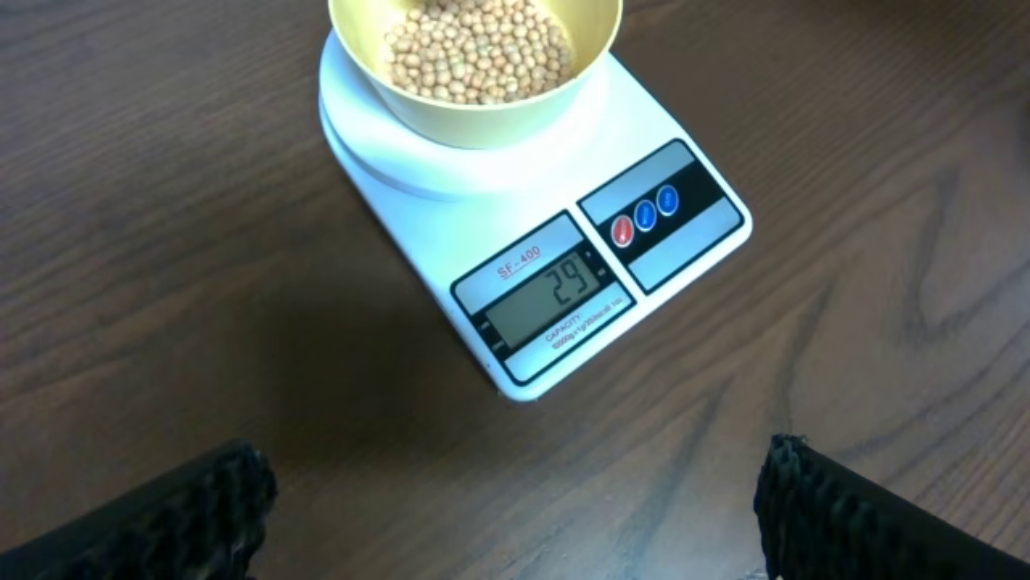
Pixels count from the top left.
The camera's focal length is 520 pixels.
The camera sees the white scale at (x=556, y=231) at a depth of 24.4cm.
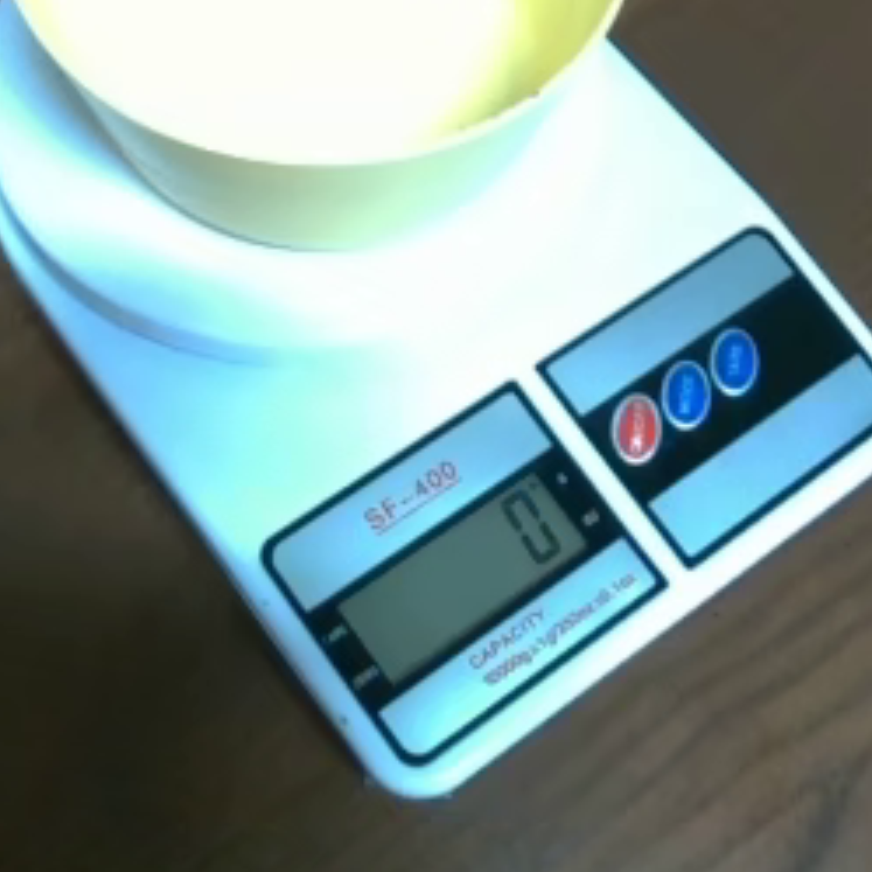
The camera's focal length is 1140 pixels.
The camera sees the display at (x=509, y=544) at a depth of 23.9cm.
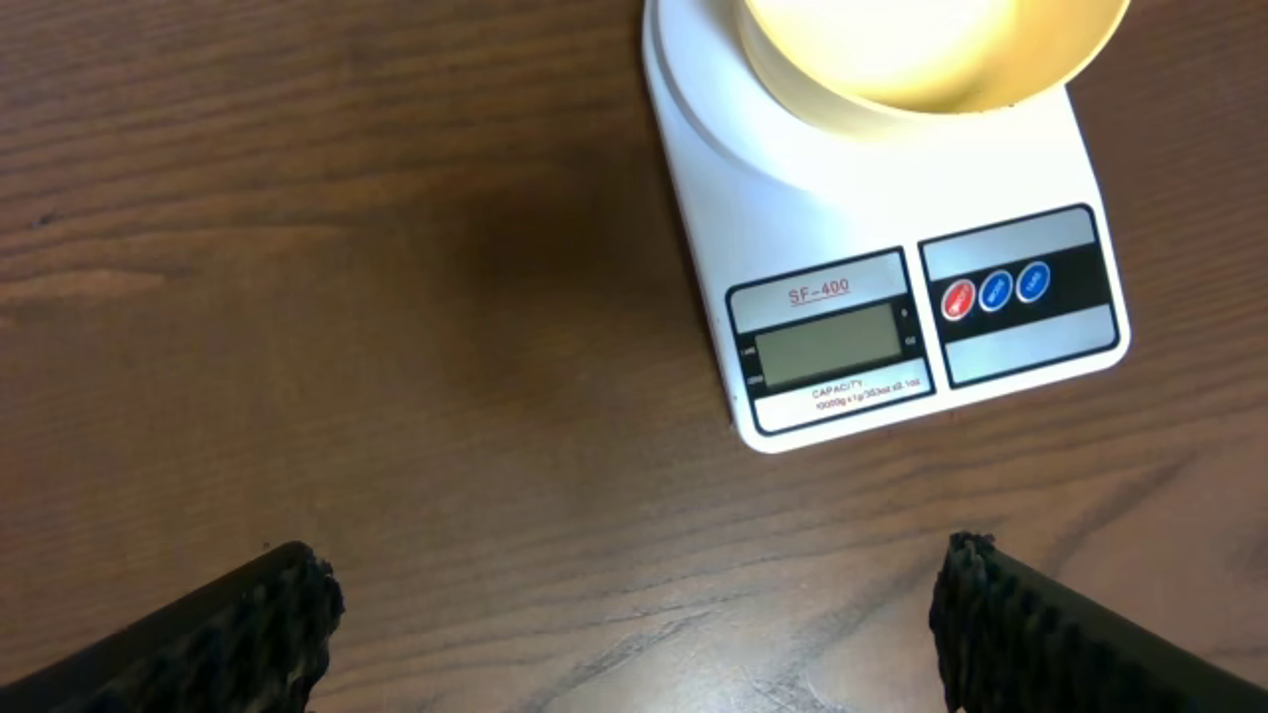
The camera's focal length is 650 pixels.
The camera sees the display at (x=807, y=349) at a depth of 23.2cm.
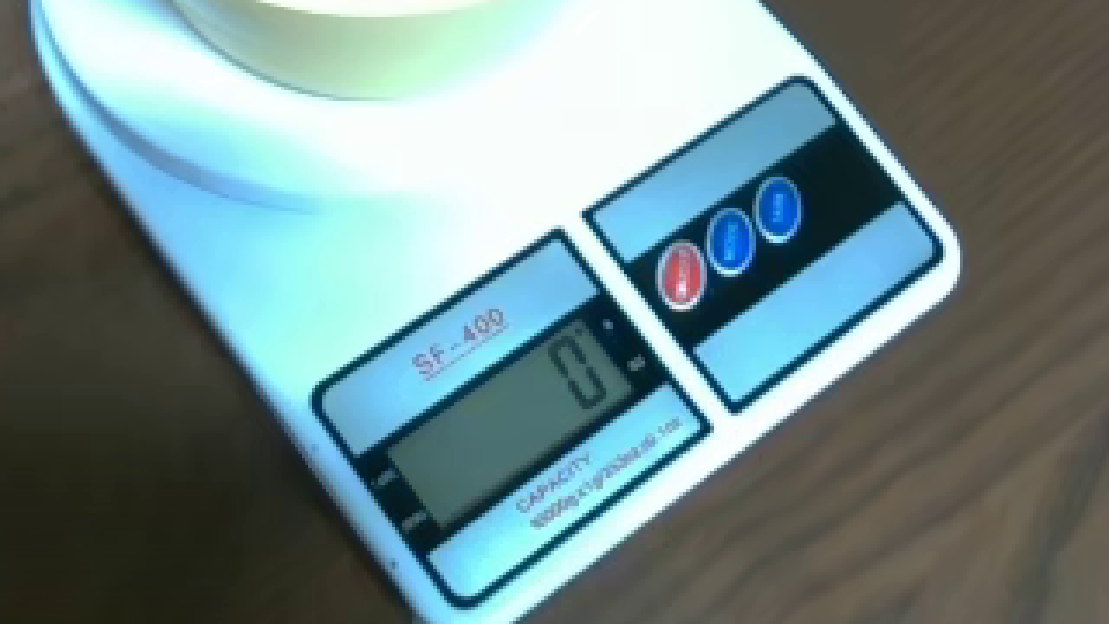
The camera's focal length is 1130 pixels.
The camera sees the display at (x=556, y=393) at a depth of 23.9cm.
